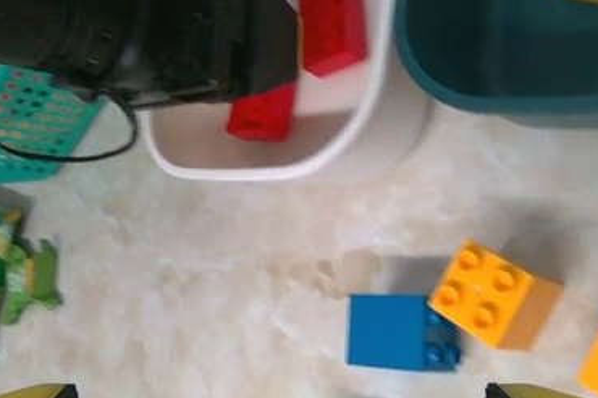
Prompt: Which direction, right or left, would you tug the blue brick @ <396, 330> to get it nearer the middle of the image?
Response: left

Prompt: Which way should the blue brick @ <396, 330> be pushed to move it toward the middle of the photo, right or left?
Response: left

